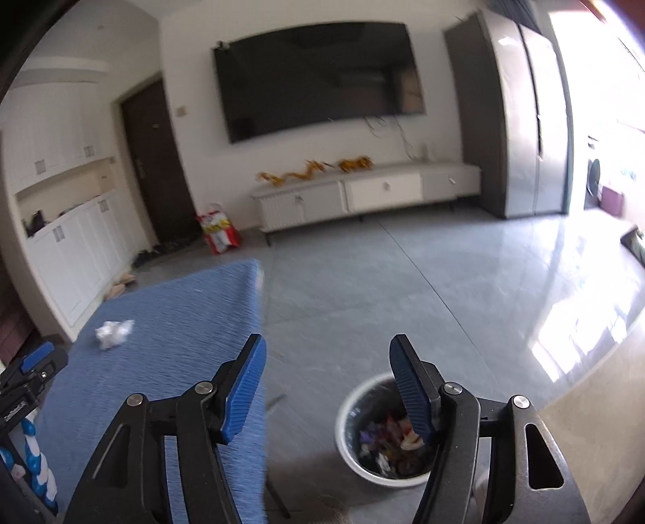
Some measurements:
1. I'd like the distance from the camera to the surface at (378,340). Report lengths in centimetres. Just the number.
89.3
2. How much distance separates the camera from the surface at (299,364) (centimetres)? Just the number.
86.0
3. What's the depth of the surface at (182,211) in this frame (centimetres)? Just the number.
245.8
